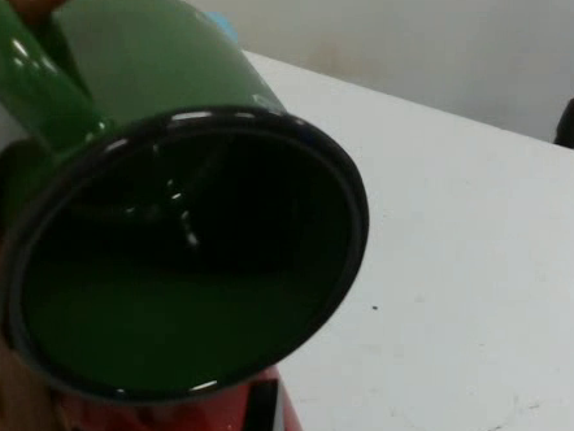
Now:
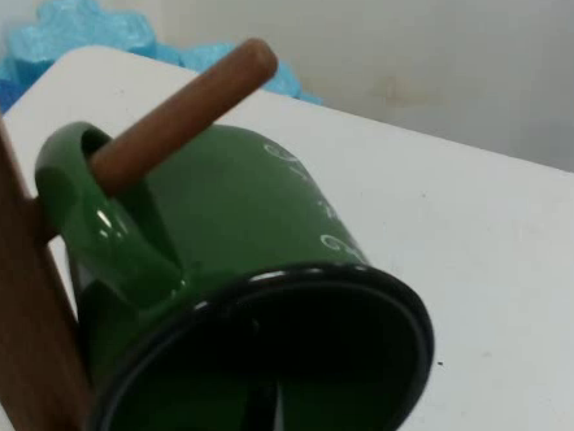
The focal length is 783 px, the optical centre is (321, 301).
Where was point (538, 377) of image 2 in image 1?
[470, 321]
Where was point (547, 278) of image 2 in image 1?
[481, 228]
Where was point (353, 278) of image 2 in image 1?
[289, 132]
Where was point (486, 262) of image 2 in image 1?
[422, 212]
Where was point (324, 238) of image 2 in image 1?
[255, 97]
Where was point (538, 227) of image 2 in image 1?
[473, 180]
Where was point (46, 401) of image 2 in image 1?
out of view
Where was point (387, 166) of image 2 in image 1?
[326, 116]
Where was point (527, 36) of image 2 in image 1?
[467, 8]
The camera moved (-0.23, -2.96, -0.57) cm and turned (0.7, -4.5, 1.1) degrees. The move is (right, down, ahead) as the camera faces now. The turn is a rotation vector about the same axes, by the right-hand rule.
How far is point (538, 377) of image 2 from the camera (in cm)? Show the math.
Match in image 1: (470, 321)
Lens distortion: small
Corrected for the turn = (470, 321) rotated by (-0.7, 4.5, -1.1) degrees = (535, 328)
Disparity in y = 328 - 377 = -49 px
Pixels from centre = 328 - 301 = 27 px
Depth = (focal length × move down - pixels from centre × move ahead) / disparity = (783 × (-2.96) - 27 × (-0.57)) / (-49) = (-2317.68 - (-15.39)) / (-49) = -2302.29 / (-49) = 47.0 cm
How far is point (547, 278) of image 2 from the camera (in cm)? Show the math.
Match in image 1: (481, 228)
Lens distortion: small
Corrected for the turn = (481, 228) rotated by (-0.7, 4.5, -1.1) degrees = (545, 233)
Disparity in y = 233 - 278 = -45 px
Pixels from centre = 233 - 301 = -68 px
Depth = (focal length × move down - pixels from centre × move ahead) / disparity = (783 × (-2.96) - (-68) × (-0.57)) / (-45) = (-2317.68 - 38.76) / (-45) = -2356.44 / (-45) = 52.4 cm
